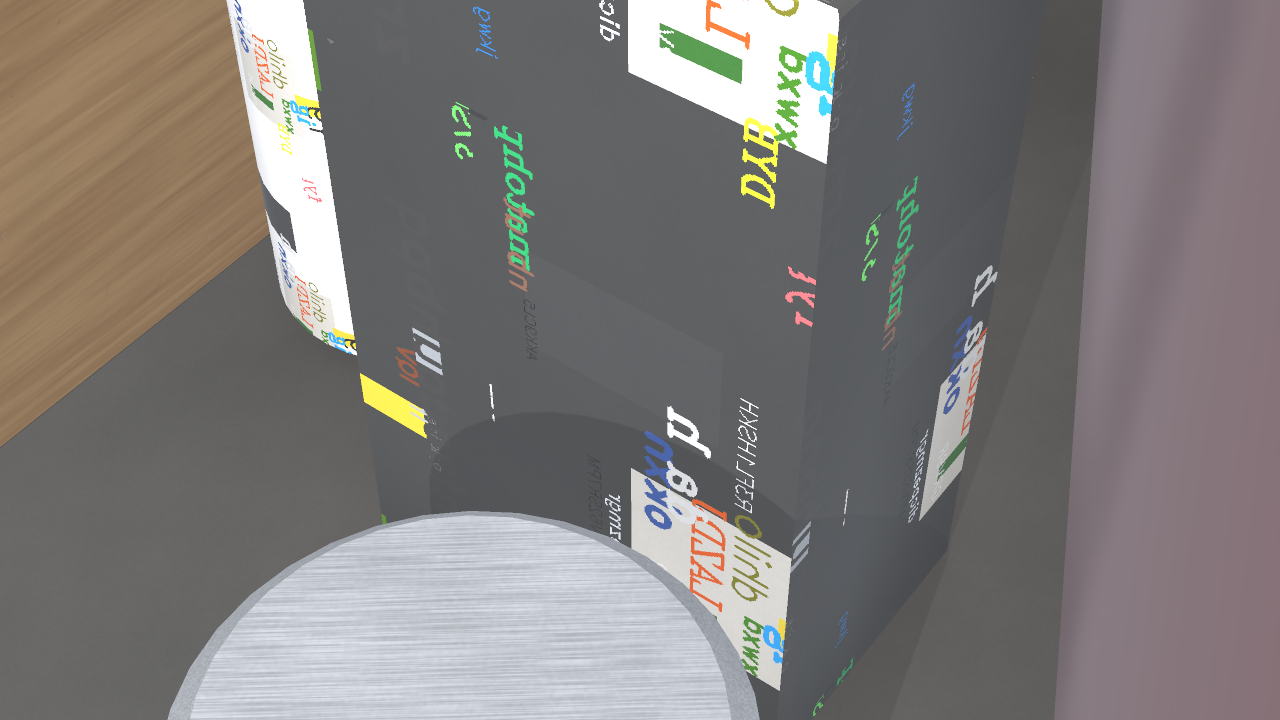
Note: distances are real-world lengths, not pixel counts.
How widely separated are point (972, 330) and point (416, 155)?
0.10 m

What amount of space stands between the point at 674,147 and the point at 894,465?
0.300ft

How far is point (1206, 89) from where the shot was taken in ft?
0.92

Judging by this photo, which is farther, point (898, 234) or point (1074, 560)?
point (1074, 560)

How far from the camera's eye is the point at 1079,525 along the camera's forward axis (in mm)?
375

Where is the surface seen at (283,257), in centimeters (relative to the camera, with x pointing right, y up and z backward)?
(-7.6, 2.2, -42.1)

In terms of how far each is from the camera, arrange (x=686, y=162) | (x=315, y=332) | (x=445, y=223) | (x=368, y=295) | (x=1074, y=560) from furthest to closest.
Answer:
(x=315, y=332)
(x=1074, y=560)
(x=368, y=295)
(x=445, y=223)
(x=686, y=162)

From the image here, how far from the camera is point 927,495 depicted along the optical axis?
36.6 centimetres

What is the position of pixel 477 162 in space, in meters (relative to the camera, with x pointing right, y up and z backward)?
(-0.025, 0.030, -0.304)

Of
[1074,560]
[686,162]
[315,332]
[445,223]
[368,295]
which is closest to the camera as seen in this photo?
[686,162]

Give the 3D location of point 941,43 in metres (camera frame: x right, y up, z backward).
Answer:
(0.041, 0.043, -0.271)

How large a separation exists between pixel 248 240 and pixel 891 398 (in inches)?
29.81

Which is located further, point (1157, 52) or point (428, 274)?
point (1157, 52)

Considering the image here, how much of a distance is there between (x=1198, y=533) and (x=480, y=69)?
0.12m

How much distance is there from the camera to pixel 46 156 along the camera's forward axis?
2.905ft

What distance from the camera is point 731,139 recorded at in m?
0.26

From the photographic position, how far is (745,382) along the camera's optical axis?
29.5 cm

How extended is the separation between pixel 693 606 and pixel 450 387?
10.7 cm

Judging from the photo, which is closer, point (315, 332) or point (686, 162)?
point (686, 162)

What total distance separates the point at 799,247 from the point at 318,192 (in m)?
0.15

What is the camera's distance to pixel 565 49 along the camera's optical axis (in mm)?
274

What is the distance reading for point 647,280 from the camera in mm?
295

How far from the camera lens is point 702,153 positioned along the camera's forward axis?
0.27m
